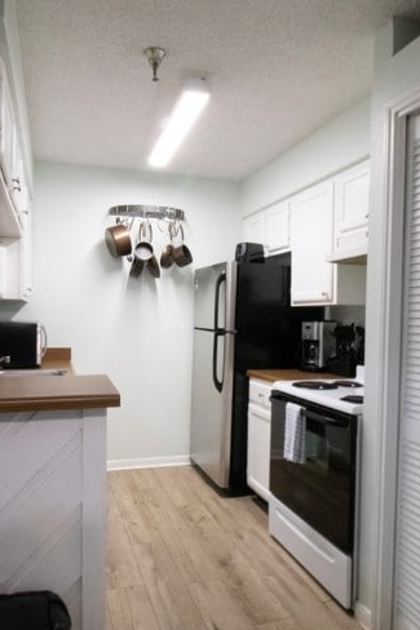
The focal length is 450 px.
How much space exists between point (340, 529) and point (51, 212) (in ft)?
10.1

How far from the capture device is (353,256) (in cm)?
235

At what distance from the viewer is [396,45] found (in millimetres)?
1961

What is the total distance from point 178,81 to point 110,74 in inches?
14.3

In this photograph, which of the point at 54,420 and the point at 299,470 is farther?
the point at 299,470

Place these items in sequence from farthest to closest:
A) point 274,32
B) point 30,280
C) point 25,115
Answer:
1. point 30,280
2. point 25,115
3. point 274,32

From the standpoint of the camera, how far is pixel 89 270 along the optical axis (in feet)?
12.2

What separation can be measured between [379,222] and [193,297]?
2233 mm

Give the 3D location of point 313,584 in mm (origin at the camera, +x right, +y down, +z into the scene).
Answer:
(506, 1333, 2193)

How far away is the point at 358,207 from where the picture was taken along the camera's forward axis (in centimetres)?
260

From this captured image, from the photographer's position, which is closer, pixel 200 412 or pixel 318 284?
pixel 318 284

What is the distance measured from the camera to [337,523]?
6.66 feet

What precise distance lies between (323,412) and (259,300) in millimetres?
1257

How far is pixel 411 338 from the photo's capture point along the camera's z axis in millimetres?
1839

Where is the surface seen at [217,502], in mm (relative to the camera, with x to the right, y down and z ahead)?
(50, 1336, 3129)

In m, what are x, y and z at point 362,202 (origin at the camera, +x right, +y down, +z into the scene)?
(0.83, -0.61, 2.56)

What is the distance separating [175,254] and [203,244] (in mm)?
350

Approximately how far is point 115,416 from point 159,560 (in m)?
1.58

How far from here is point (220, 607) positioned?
78.0 inches

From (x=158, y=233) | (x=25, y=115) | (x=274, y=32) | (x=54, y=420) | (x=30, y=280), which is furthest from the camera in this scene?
(x=158, y=233)

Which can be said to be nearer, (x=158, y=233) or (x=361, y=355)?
(x=361, y=355)

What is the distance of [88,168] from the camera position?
12.3ft

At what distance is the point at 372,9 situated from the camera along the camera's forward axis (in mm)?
1907
